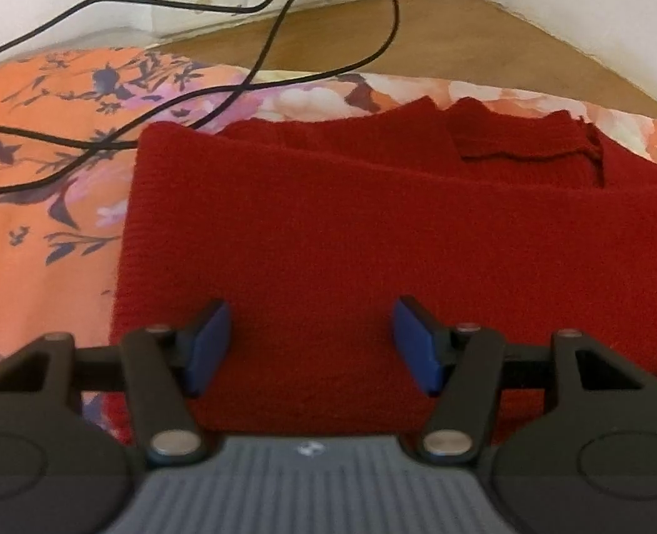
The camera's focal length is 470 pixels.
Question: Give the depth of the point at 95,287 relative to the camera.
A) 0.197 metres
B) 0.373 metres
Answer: A

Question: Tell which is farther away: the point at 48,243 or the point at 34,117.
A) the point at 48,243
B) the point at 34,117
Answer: B

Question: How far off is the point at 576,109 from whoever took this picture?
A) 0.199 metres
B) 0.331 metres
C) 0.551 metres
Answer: B

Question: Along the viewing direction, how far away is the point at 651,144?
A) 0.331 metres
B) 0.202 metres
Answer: A

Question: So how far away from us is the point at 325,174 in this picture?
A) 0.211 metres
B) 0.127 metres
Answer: A

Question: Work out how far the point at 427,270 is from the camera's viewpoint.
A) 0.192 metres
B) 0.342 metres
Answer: A

